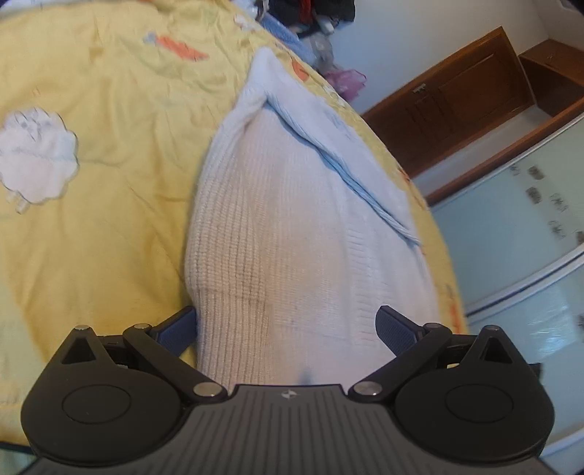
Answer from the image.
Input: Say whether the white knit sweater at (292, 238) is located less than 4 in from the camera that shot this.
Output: no
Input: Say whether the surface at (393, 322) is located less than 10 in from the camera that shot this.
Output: yes
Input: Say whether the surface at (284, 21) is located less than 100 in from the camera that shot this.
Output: yes
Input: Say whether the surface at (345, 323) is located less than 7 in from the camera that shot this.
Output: no
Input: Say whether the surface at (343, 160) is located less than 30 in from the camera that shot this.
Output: yes
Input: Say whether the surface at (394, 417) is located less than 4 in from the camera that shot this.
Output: yes
